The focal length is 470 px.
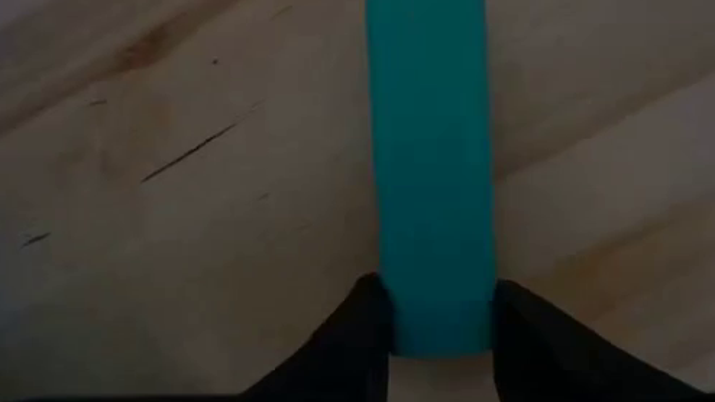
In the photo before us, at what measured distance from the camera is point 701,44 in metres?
0.096

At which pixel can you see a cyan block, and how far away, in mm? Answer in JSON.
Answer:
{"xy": [426, 156], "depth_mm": 95}

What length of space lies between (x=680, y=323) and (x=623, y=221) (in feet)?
0.087

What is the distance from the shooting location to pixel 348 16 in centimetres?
10.9

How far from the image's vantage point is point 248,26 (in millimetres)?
113

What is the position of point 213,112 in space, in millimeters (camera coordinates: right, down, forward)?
(-34, -21, 115)

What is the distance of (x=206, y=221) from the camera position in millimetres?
116

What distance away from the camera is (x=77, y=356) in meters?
0.123

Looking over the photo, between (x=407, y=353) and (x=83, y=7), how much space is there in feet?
0.369

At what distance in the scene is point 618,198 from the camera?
10.0 centimetres

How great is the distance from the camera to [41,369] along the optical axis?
0.409 feet

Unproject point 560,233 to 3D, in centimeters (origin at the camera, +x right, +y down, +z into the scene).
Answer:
(4.6, 0.7, 10.2)

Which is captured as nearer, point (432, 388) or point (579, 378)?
point (579, 378)

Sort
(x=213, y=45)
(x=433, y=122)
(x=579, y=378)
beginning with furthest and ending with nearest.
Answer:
(x=213, y=45) → (x=433, y=122) → (x=579, y=378)

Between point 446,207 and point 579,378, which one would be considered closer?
point 579,378

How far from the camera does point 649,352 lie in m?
0.099
